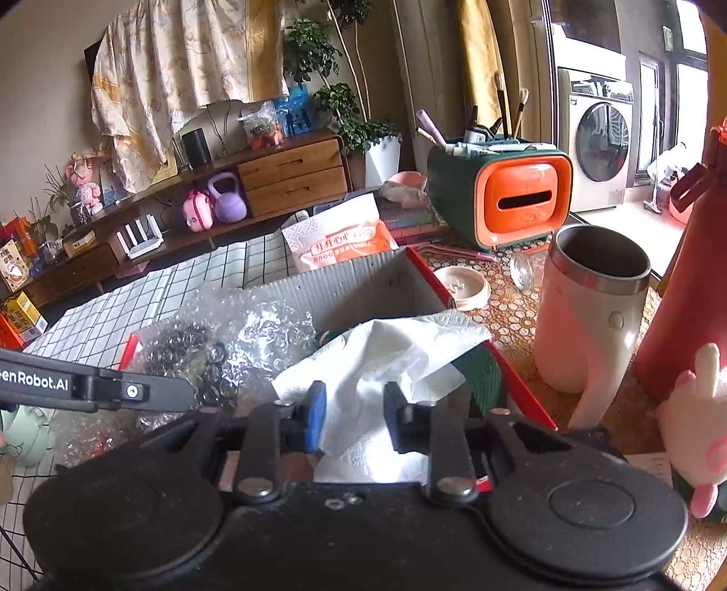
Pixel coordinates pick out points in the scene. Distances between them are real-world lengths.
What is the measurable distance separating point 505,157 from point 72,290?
7.388ft

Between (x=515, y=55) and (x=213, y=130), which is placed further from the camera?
(x=213, y=130)

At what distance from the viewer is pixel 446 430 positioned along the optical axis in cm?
7.8

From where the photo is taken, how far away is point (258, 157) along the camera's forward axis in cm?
142.1

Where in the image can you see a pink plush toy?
(695, 423)

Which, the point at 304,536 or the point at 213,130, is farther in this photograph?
the point at 213,130

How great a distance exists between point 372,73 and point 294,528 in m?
1.83

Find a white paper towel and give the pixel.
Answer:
(391, 359)

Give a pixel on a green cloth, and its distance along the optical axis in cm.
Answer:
(482, 373), 17.0 cm

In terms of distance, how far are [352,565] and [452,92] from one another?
5.552 ft

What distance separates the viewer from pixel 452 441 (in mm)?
73

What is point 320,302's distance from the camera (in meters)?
0.30

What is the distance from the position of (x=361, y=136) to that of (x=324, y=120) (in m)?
0.30

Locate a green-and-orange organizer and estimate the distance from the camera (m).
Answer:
(500,196), 0.385 m

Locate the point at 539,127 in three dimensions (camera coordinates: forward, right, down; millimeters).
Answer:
(1204, 821, -825)

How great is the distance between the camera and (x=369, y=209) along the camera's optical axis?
1.329 feet

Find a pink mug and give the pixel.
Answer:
[591, 318]

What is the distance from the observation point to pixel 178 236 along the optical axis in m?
1.65

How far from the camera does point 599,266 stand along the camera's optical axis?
0.750 feet

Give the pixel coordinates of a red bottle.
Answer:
(682, 291)

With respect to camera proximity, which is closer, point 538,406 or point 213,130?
point 538,406

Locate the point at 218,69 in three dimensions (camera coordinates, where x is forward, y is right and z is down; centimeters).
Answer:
(125.3, -68.3, -118.2)

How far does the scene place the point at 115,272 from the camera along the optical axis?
154.7 centimetres
